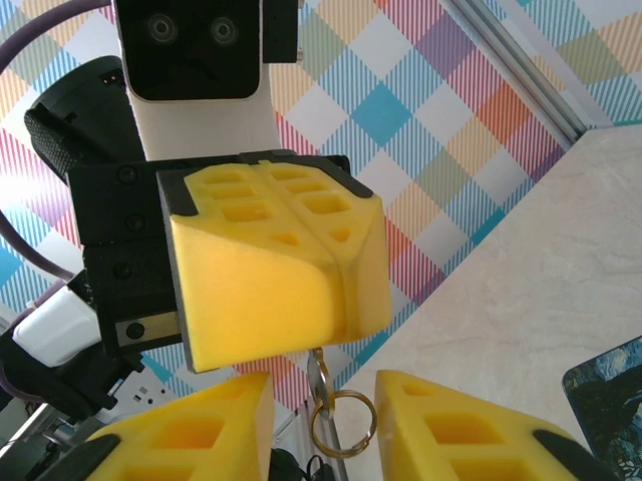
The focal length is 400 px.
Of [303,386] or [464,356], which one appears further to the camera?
[303,386]

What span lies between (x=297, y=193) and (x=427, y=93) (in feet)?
2.41

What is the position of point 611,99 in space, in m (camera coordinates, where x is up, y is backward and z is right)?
(0.241, -0.659, 0.498)

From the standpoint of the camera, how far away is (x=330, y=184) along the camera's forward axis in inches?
4.21

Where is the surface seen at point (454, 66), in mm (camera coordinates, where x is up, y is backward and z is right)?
(334, -745, 264)

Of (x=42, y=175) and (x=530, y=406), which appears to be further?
(x=42, y=175)

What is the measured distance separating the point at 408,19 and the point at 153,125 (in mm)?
730

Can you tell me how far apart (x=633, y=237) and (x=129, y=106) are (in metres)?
0.56

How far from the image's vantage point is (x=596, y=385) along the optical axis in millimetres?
311

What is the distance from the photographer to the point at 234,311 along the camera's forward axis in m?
0.08

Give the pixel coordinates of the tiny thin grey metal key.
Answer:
[319,363]

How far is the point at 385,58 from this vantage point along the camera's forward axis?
0.73 m

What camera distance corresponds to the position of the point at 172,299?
0.14 meters

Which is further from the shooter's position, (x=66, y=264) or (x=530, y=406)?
(x=66, y=264)

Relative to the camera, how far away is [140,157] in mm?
188

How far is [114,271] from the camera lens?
0.13m

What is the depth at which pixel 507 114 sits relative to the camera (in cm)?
77.4

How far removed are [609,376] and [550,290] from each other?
0.767ft
